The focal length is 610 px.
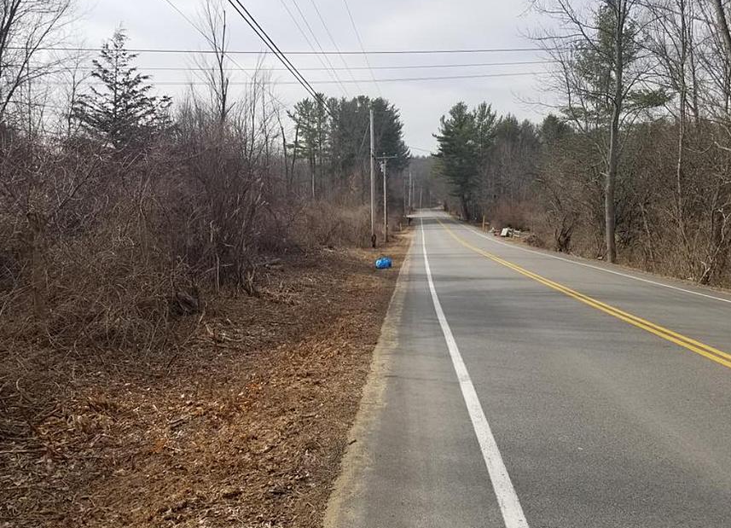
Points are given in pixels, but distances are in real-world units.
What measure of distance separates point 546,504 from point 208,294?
27.9 ft

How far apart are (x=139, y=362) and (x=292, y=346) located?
2.29 meters

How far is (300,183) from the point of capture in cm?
2895

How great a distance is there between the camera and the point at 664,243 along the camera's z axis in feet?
83.3

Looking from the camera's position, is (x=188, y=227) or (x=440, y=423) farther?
(x=188, y=227)

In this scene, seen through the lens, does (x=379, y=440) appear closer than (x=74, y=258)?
Yes

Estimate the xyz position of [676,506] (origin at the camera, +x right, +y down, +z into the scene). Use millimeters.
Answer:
(1918, 1493, 3809)

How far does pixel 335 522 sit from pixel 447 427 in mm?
1887

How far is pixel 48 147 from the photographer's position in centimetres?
1046

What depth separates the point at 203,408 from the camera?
6220 mm

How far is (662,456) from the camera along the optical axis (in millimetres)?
4605

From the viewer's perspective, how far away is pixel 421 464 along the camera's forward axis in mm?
4538

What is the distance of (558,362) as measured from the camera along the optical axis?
7.70 m

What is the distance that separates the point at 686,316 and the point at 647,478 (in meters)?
7.74

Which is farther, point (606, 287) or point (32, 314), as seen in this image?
point (606, 287)

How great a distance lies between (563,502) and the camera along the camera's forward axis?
152 inches

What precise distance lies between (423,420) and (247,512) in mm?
2148

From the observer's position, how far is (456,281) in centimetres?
1775

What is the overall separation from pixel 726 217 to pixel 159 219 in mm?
19133

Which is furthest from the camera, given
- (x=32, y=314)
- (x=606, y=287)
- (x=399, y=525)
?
(x=606, y=287)

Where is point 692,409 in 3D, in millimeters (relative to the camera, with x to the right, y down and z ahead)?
(2984, 1334, 5671)

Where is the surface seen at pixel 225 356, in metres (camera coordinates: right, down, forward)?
(-1.93, 1.27, 8.40)

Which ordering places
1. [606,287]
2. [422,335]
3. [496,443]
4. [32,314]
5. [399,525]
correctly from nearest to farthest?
[399,525] < [496,443] < [32,314] < [422,335] < [606,287]
